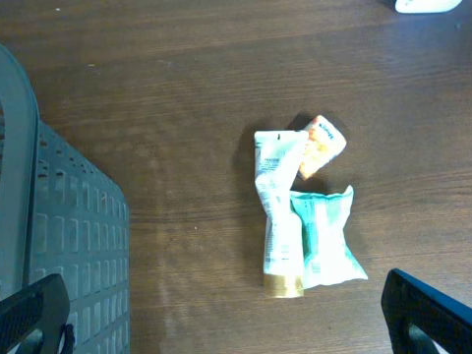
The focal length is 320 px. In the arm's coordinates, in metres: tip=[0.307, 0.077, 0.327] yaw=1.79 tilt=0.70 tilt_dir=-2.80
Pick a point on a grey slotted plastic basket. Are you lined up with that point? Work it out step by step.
Grey slotted plastic basket: pixel (20, 209)
Going straight down, the gripper lands at: (251, 262)
Error right in the image ≈ -0.112 m
Error up in the image ≈ 0.031 m
Image right, in the arm's axes = (cos(yaw), sin(yaw)) = (cos(1.79), sin(1.79)) = (-0.217, 0.976)
Image up, in the arm's axes = (-sin(yaw), cos(yaw)) = (-0.976, -0.217)
Move = error right × image right + error up × image up = -0.112 × (-0.217, 0.976) + 0.031 × (-0.976, -0.217) = (-0.006, -0.116) m
Target = tip + move = (0.307, 0.077) + (-0.006, -0.116) = (0.301, -0.039) m
Length of the move = √((-0.006)² + (-0.116)²) = 0.116 m
Lined up (within 0.02 m)? 0.116 ≥ 0.02, so no
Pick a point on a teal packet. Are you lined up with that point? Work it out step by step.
Teal packet: pixel (323, 210)
Going straight down, the gripper lands at: (251, 262)
Error right in the image ≈ 0.088 m
Error up in the image ≈ 0.062 m
Image right, in the arm's axes = (cos(yaw), sin(yaw)) = (cos(1.79), sin(1.79)) = (-0.217, 0.976)
Image up, in the arm's axes = (-sin(yaw), cos(yaw)) = (-0.976, -0.217)
Move = error right × image right + error up × image up = 0.088 × (-0.217, 0.976) + 0.062 × (-0.976, -0.217) = (-0.080, 0.072) m
Target = tip + move = (0.307, 0.077) + (-0.080, 0.072) = (0.227, 0.149) m
Length of the move = √((-0.080)² + 0.072²) = 0.108 m
Lined up (within 0.02 m)? 0.108 ≥ 0.02, so no
